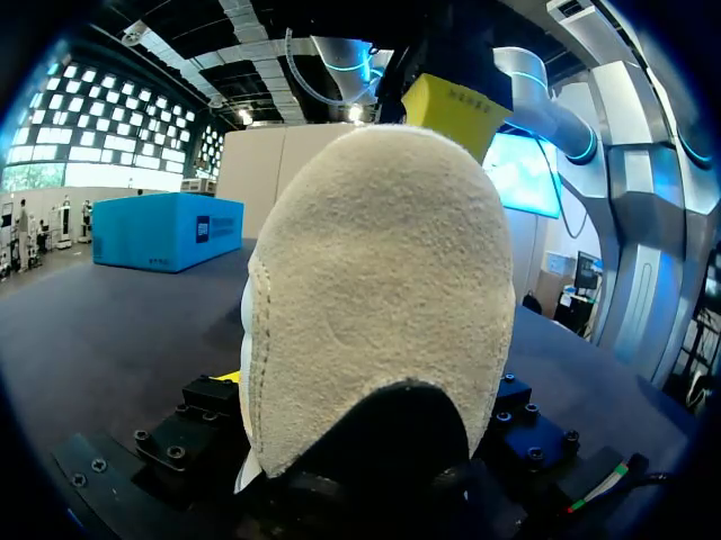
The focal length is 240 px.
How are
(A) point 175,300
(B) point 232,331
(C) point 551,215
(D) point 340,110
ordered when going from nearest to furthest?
(B) point 232,331 < (A) point 175,300 < (C) point 551,215 < (D) point 340,110

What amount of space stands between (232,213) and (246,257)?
5.59 inches

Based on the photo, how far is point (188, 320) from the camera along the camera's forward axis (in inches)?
7.60

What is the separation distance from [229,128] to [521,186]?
21.297 feet

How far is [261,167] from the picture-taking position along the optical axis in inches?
87.09

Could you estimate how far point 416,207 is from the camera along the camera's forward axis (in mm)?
47

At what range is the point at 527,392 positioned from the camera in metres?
0.065

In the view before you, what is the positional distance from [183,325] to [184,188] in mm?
4443

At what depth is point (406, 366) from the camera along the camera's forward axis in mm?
46

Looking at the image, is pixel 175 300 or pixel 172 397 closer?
pixel 172 397

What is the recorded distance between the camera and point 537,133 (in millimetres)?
329

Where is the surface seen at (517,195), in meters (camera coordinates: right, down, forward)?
(1.236, -0.625, 1.475)

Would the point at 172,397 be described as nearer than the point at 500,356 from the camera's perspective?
No

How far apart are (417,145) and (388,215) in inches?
0.71

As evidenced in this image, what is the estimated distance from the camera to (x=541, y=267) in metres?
2.311

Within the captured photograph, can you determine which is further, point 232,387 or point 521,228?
point 521,228

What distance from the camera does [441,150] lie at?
0.047m

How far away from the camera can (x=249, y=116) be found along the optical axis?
459.5cm

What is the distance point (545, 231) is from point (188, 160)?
726.0 cm

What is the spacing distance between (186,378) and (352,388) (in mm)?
142

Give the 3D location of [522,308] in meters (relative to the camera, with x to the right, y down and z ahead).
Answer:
(0.301, 0.061, 0.361)

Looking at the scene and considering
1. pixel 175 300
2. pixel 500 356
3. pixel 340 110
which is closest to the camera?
pixel 500 356

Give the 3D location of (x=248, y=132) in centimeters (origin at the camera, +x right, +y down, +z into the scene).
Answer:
(-123.6, -161.2, 211.5)
